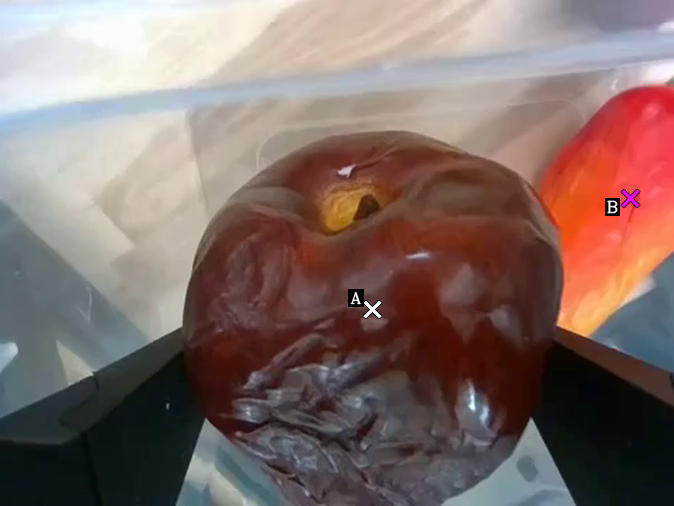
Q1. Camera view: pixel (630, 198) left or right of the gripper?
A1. right

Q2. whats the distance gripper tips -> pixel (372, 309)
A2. 40 millimeters

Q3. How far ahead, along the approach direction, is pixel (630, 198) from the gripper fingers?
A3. 78 millimeters

